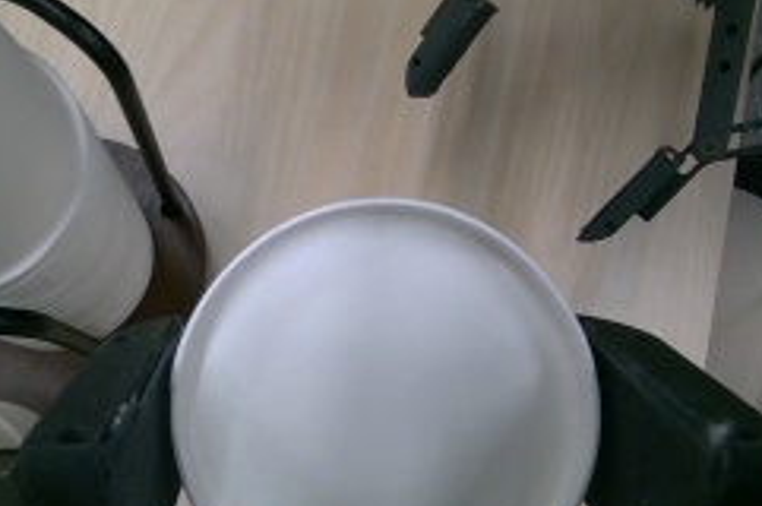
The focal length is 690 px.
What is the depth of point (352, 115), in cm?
30.6
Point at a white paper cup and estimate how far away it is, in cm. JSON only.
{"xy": [387, 387], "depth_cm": 8.6}
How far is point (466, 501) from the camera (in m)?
0.09
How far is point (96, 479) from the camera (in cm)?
6.9
